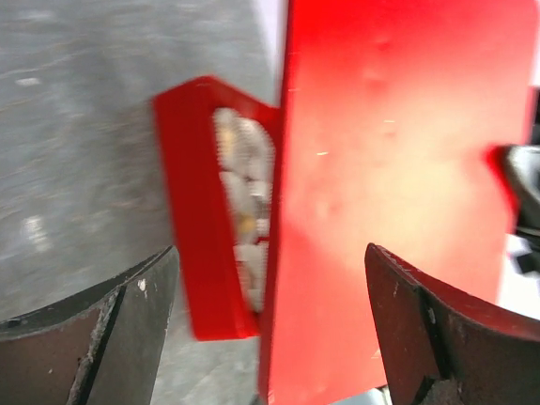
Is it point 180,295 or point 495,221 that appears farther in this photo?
point 180,295

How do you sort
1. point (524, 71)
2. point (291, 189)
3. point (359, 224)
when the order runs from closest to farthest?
1. point (291, 189)
2. point (359, 224)
3. point (524, 71)

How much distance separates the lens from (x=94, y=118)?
29.8cm

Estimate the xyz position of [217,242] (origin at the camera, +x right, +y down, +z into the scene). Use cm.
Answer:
(-4.6, 3.6, 32.6)

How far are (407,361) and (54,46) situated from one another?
0.314m

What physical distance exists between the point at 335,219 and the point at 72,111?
22.3 centimetres

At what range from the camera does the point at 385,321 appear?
0.399 ft

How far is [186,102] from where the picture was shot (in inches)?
13.30

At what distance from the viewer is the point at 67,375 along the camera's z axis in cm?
6.9

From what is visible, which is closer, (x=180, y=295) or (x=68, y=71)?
(x=68, y=71)

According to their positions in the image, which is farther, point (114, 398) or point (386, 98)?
point (386, 98)

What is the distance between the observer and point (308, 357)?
6.93 inches

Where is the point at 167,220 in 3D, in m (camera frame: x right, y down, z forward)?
(-0.096, 0.017, 0.348)

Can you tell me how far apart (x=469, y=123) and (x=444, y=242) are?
0.246ft

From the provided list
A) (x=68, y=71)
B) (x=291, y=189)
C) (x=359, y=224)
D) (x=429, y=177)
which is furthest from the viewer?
(x=68, y=71)

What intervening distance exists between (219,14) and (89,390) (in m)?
0.567

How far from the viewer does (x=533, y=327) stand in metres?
0.068

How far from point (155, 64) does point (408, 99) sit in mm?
282

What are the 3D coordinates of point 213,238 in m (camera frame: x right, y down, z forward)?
(-0.050, 0.032, 0.328)

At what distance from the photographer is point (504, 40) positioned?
0.229m

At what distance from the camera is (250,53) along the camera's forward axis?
24.36 inches

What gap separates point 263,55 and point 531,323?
0.671m

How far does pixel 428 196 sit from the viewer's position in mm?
213
